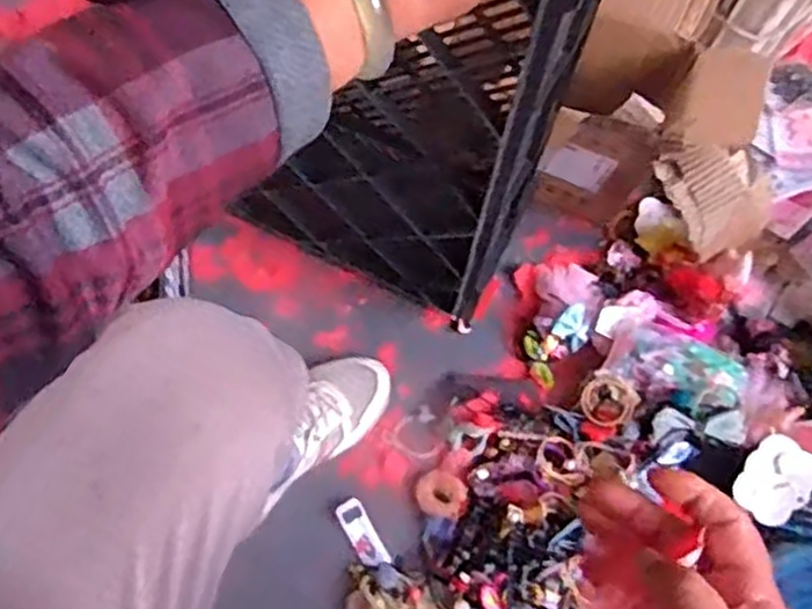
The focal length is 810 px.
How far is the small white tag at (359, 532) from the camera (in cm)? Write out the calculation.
Edge pixels: (343, 501), (379, 567)
Actual span ≈ 7.6 cm
Apparent span = √((379 - 343)² + (567 - 501)²) = 75 px
Distance from the camera = focal length · actual span / apparent span = 810 · 7.6 / 75 = 82.1 cm
